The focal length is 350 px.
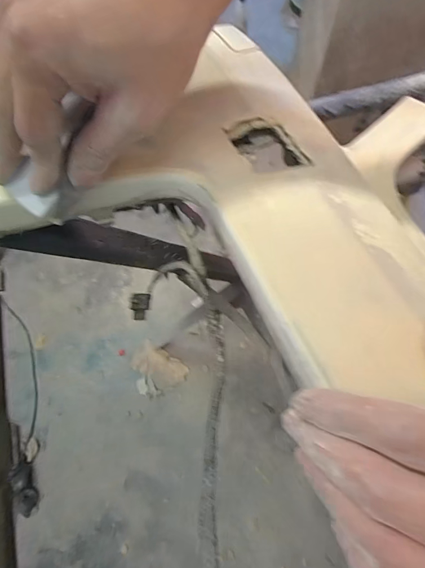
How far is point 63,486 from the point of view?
1.099 m

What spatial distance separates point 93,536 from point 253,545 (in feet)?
1.605

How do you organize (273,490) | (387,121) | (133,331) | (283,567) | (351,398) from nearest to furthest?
(351,398) → (387,121) → (283,567) → (273,490) → (133,331)

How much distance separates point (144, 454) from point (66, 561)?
0.361 m

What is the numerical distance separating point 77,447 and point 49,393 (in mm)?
214

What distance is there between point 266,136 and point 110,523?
122.9 centimetres

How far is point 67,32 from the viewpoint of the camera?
5.90 inches

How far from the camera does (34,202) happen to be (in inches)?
8.79

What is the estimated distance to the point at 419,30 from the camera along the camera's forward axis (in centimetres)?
105.0

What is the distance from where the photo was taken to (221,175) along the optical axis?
23.0 cm

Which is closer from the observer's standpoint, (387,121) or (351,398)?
(351,398)

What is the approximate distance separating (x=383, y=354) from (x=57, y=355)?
1286mm

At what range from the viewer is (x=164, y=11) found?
0.160m

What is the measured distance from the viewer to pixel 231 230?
0.203m

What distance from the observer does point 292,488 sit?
1.114m

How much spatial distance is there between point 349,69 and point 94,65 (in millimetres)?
1258

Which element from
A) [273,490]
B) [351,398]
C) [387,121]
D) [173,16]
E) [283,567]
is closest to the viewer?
[351,398]

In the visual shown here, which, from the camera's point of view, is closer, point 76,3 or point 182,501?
point 76,3

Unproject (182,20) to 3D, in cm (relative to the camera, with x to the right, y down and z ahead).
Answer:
(-1.4, -12.4, 16.5)

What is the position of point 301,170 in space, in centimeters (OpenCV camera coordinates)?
(5.9, -7.5, 23.3)

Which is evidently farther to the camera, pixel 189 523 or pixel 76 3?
pixel 189 523

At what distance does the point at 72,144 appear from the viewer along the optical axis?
211 millimetres

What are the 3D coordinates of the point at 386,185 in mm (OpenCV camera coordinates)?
(142, -80, 286)
